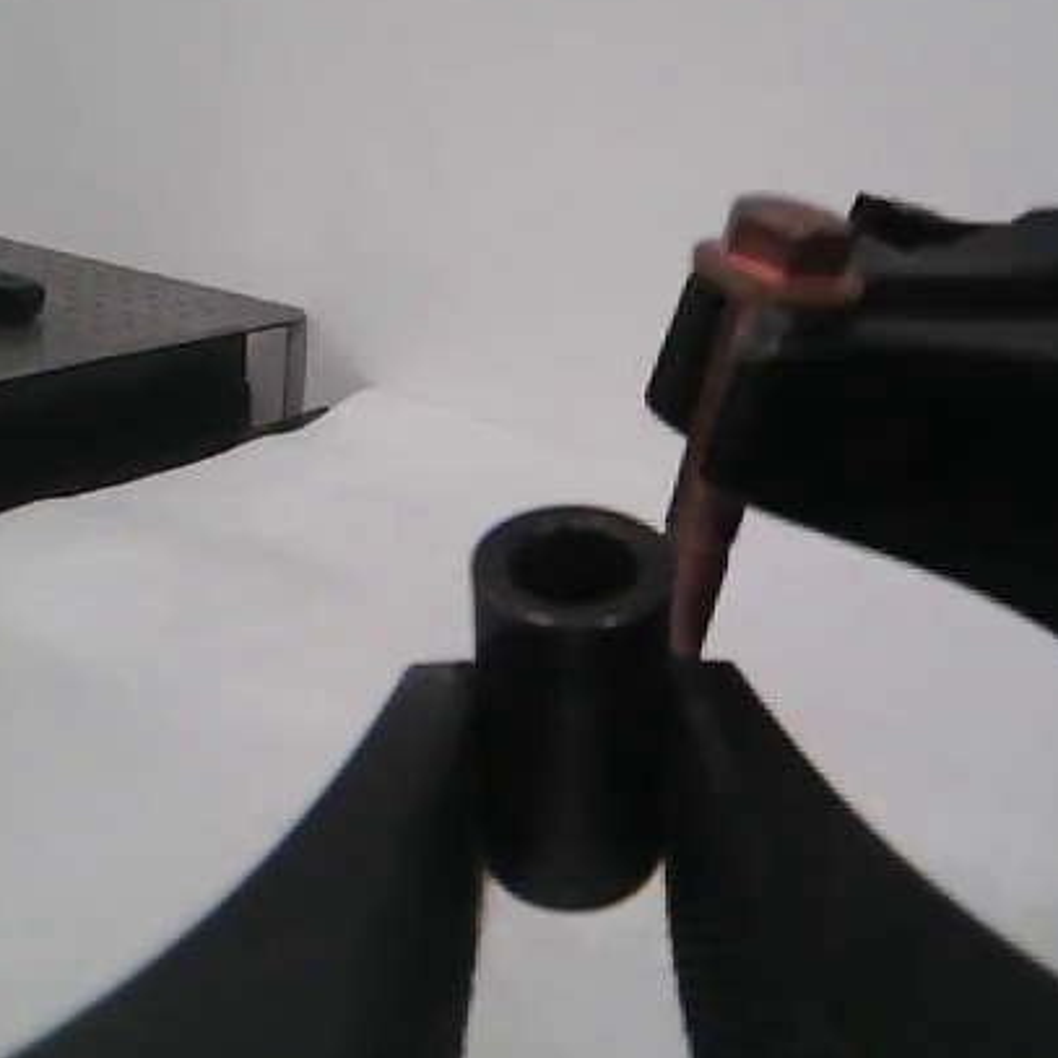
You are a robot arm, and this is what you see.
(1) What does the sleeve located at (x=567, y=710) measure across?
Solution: 0.017 metres
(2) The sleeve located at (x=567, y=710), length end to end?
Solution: 0.035 metres
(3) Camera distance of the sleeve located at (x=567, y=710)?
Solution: 0.105 metres
